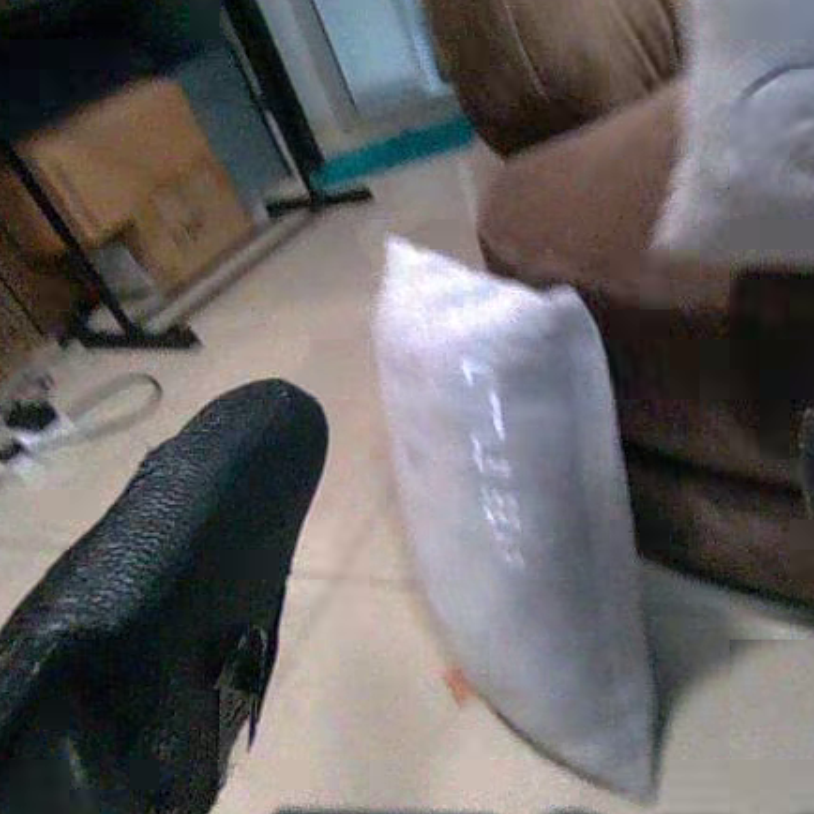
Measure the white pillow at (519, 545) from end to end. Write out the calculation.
True span ≈ 38.9 cm
Opposite edges: (477, 270), (553, 758)
Apparent span = √((553 - 477)² + (758 - 270)²) = 494 px
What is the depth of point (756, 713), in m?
0.61
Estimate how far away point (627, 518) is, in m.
0.55
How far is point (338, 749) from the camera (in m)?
0.70
